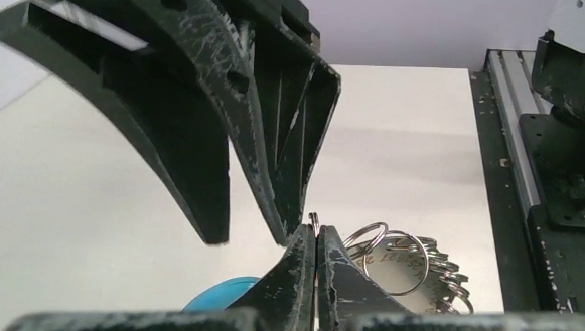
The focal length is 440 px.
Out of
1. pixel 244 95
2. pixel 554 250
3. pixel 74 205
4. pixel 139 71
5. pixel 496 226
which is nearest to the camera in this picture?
pixel 244 95

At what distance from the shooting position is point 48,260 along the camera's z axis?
425 mm

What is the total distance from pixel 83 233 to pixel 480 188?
412 mm

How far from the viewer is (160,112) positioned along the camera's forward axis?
0.603 ft

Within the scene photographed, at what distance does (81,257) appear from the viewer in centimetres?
42.4

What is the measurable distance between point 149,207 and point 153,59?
1.040 feet

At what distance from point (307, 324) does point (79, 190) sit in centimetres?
50.0

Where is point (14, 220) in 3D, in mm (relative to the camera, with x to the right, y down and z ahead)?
(-294, 59, 478)

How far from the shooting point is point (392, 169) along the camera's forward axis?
1.594 ft

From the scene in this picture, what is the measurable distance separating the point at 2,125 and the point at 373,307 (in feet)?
2.342

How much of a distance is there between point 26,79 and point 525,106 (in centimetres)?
75.4

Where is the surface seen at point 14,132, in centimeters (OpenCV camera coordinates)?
(-38.2, -4.5, 62.7)

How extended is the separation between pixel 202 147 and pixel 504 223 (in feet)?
1.097

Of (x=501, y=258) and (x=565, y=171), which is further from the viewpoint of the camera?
(x=565, y=171)

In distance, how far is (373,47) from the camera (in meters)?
0.746

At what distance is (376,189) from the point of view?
0.460 meters

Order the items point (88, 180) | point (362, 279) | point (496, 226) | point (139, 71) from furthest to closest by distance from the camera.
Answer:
point (88, 180)
point (496, 226)
point (139, 71)
point (362, 279)

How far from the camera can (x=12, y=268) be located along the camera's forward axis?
422 millimetres

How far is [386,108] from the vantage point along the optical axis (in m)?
0.598

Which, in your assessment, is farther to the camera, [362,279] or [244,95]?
[244,95]

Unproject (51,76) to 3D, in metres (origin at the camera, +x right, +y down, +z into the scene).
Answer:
(-0.406, -0.149, 0.771)

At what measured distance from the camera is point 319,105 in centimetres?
19.5

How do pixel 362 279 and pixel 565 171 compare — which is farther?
pixel 565 171
